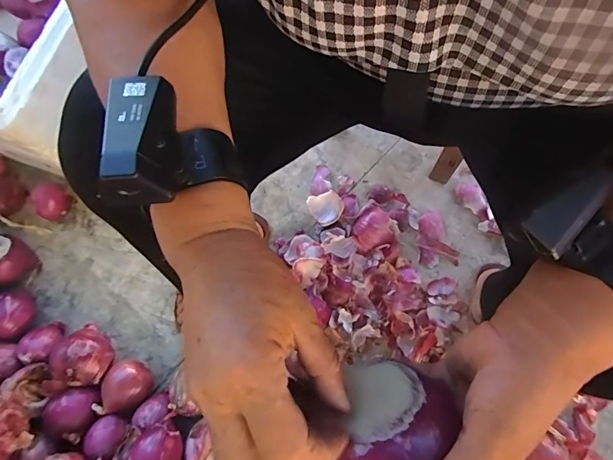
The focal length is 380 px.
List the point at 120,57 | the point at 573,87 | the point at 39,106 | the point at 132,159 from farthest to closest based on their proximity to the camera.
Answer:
the point at 39,106 > the point at 120,57 > the point at 573,87 > the point at 132,159

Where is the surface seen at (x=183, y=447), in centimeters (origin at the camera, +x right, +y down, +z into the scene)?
(-18.7, 33.5, 59.3)

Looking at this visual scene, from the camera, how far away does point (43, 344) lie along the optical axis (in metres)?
0.684

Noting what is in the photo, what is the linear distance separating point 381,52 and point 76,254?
75.3 cm

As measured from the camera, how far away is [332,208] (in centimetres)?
75.5

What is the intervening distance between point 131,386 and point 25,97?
1.542 feet

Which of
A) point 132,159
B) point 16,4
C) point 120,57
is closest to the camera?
point 132,159

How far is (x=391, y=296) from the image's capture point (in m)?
0.697

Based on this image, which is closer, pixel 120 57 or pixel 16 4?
pixel 120 57

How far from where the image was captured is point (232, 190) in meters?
0.229

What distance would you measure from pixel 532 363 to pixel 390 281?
1.670 ft

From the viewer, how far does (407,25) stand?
0.229m

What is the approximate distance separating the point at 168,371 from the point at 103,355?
0.111 m

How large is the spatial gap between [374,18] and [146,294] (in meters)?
0.668

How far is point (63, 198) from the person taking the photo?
0.781 meters

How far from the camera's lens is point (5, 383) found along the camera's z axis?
64.1cm

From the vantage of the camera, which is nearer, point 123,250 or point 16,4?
point 123,250

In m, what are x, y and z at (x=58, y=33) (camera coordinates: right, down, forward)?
(-0.367, -0.292, 0.582)

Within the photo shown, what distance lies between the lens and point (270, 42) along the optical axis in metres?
0.365

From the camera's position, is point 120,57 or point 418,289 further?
point 418,289

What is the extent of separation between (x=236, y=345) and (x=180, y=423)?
0.534 meters

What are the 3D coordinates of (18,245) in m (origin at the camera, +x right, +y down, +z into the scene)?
(-0.539, 0.030, 0.741)

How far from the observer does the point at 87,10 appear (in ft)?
0.837
